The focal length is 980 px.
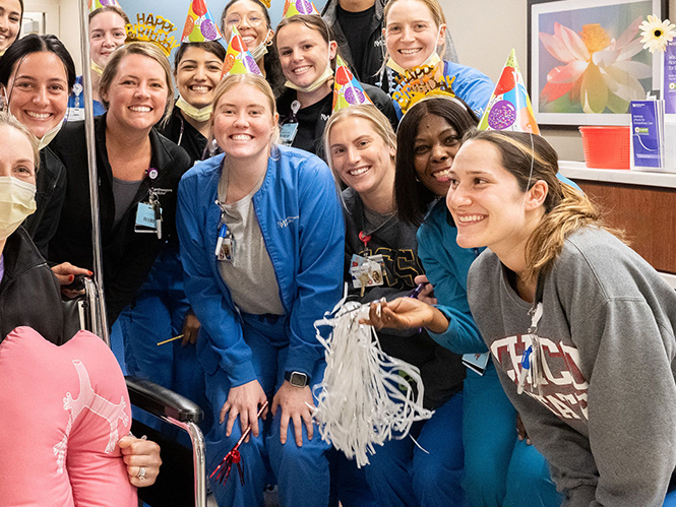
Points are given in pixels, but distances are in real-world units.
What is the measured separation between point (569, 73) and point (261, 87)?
565 cm

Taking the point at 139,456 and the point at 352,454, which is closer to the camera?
the point at 139,456

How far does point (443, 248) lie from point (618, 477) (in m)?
0.83

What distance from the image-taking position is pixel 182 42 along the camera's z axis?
3.56 m

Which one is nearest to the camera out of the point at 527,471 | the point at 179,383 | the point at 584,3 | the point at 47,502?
the point at 47,502

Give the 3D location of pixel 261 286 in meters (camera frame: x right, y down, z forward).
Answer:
(-0.22, 0.09, 2.84)

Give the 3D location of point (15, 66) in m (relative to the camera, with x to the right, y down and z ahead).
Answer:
(-0.85, -0.49, 2.50)

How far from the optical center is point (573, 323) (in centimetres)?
195

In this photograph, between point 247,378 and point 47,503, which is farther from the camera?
point 247,378

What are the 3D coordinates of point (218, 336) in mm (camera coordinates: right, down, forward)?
(-345, 239, 2811)

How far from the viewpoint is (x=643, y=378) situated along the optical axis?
6.25ft

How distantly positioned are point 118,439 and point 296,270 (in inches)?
38.9

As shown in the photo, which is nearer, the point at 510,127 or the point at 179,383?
the point at 510,127

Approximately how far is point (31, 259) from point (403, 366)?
1.15 meters

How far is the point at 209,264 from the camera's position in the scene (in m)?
2.85

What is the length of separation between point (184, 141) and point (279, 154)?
0.69m

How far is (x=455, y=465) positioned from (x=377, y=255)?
62cm

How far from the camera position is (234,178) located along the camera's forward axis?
2.83 metres

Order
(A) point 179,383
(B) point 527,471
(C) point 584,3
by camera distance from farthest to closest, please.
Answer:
(C) point 584,3 > (A) point 179,383 > (B) point 527,471

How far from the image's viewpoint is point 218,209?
2.80 m

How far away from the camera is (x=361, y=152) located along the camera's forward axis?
2.77 metres

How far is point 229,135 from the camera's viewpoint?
8.94ft

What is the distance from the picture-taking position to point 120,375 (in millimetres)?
2009
